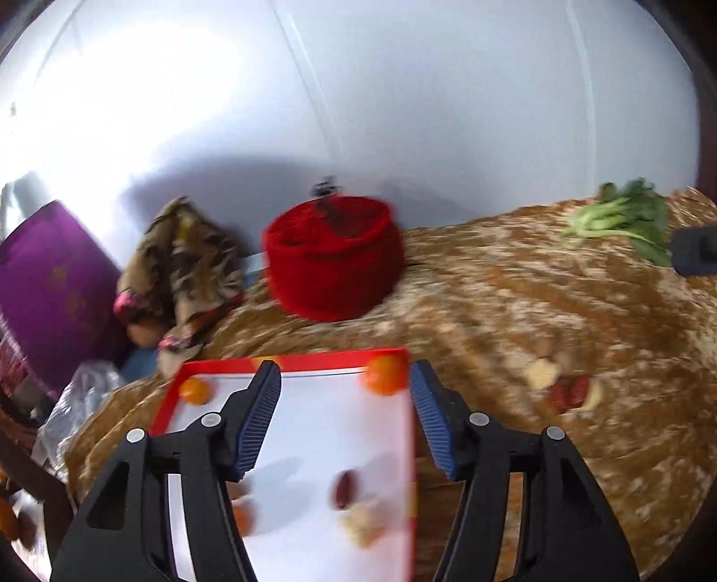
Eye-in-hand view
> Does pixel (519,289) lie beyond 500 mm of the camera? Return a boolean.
false
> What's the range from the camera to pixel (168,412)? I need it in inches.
9.6 in
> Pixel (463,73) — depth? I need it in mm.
231 mm
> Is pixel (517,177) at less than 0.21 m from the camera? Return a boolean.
false
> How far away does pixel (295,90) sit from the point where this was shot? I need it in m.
0.278 m
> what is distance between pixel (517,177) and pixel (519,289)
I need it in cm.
18.5 cm
